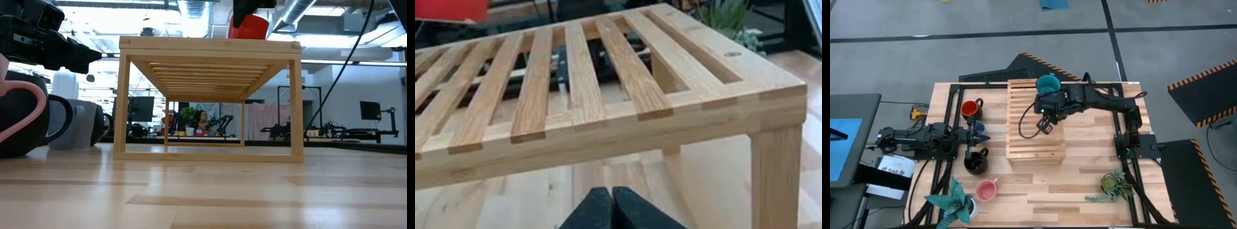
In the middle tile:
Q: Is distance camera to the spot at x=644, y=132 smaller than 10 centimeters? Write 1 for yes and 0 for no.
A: 0
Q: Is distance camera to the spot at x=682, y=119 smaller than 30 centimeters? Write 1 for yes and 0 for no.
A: 1
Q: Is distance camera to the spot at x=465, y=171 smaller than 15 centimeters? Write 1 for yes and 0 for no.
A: 0
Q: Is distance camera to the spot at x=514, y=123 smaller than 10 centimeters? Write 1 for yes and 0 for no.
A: 0
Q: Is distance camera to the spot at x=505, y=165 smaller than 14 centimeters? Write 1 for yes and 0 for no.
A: 0
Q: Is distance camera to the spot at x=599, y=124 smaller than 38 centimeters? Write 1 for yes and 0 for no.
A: 1
